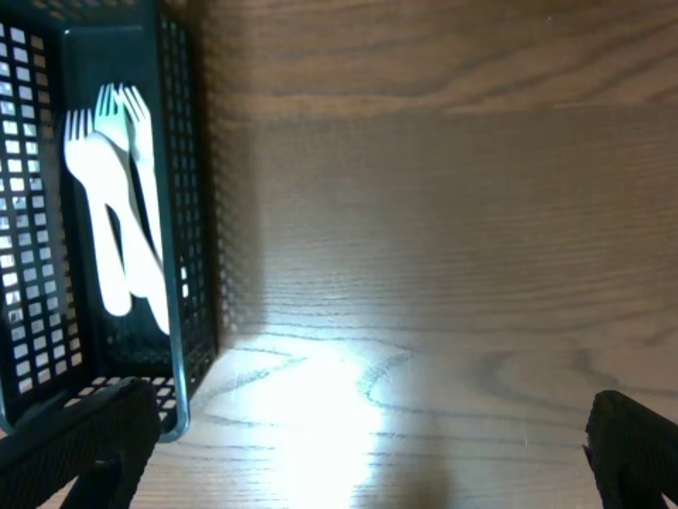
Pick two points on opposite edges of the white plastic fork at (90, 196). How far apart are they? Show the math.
True size ~ 15.6 cm
Edge pixels: (73, 112), (116, 315)
Size in the image = sqrt((116 - 73)**2 + (315 - 112)**2) = 208 px
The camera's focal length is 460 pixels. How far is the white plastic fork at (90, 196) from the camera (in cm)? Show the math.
Distance from the camera = focal length * true size / size in the image = 460 * 15.6 / 208 = 34.5 cm
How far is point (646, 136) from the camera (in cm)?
32.3
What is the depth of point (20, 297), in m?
0.301
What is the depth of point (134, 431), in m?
0.090
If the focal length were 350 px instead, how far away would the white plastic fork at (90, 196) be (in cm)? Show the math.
Distance from the camera = focal length * true size / size in the image = 350 * 15.6 / 208 = 26.2 cm
